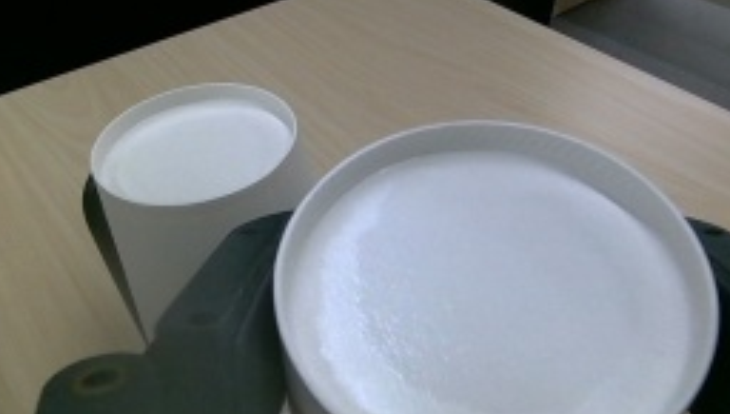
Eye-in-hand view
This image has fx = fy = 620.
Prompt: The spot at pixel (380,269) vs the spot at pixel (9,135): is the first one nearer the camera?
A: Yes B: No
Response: A

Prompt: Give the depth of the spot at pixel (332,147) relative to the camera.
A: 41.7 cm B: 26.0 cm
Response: A

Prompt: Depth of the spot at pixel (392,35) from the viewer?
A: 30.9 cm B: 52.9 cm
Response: B

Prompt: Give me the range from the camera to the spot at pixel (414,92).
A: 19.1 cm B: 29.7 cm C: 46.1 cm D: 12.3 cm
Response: C

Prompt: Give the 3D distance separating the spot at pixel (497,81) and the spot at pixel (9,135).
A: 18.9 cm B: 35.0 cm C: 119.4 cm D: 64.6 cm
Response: B

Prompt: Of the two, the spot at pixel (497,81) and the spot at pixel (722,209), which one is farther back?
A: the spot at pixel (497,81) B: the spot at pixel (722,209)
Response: A

